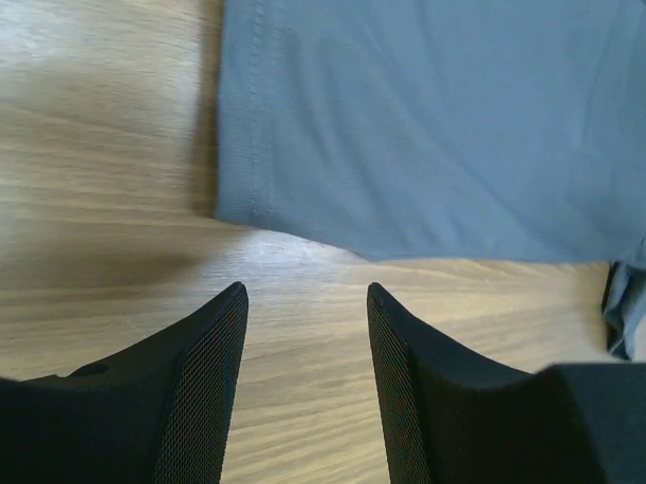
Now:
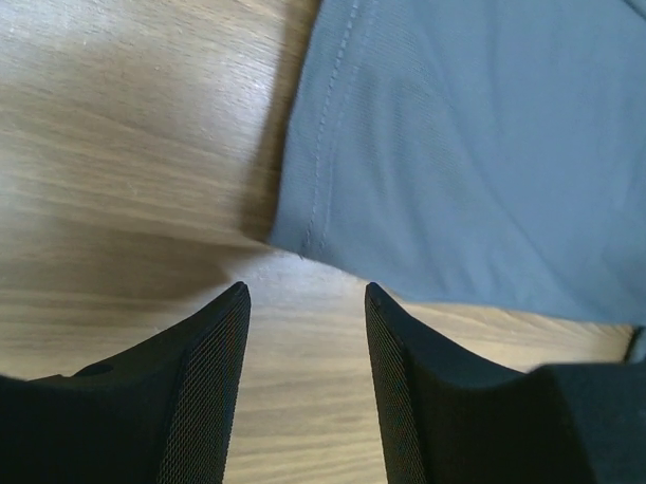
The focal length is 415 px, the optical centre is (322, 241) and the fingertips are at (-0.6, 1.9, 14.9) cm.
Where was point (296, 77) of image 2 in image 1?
[219, 49]
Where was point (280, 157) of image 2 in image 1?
[215, 132]
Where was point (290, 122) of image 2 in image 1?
[220, 95]
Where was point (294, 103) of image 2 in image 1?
[220, 75]
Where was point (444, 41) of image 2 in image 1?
out of view
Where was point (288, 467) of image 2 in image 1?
[279, 437]
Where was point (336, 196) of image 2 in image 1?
[277, 162]
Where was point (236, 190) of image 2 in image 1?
[178, 170]
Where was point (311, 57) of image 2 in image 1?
[230, 27]
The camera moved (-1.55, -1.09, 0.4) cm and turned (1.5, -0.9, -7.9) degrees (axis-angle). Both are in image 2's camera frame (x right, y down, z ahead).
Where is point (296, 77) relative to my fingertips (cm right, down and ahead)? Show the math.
In image 1: (219, 49)
Lens distortion: small
Corrected for the turn = (219, 49) rotated by (-1.5, 0.9, 7.9) degrees = (253, 51)
Disparity in x = 253 - 296 = -43 px
Pixels from centre = 253 - 322 = -69 px
Depth = (focal length * move right - pixels from centre * move ahead) / disparity = (415 * (-1.55) - (-69) * 0.4) / (-43) = (-643.25 - (-27.6)) / (-43) = -615.65 / (-43) = 14.3 cm
Right of the camera = (x - centre x) * depth / focal length = (296 - 322) * 14.3 / 415 = -0.9 cm
Down from the camera = (y - centre y) * depth / focal length = (77 - 241) * 14.3 / 415 = -5.7 cm
From the fingertips = (right, down, depth) - fingertips = (-0.9, -5.7, 14.3) - (-0.6, 1.9, 14.9) = (-0.3, -7.6, -0.6) cm
Between the fingers? no
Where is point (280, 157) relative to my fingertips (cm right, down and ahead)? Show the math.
In image 1: (215, 132)
Lens distortion: small
Corrected for the turn = (215, 132) rotated by (-1.5, 0.9, 7.9) degrees = (238, 131)
Disparity in x = 238 - 280 = -42 px
Pixels from centre = 238 - 322 = -84 px
Depth = (focal length * move right - pixels from centre * move ahead) / disparity = (415 * (-1.55) - (-84) * 0.4) / (-42) = (-643.25 - (-33.6)) / (-42) = -609.65 / (-42) = 14.5 cm
Right of the camera = (x - centre x) * depth / focal length = (280 - 322) * 14.5 / 415 = -1.5 cm
Down from the camera = (y - centre y) * depth / focal length = (157 - 241) * 14.5 / 415 = -2.9 cm
From the fingertips = (right, down, depth) - fingertips = (-1.5, -2.9, 14.5) - (-0.6, 1.9, 14.9) = (-0.9, -4.8, -0.4) cm
Between the fingers? no
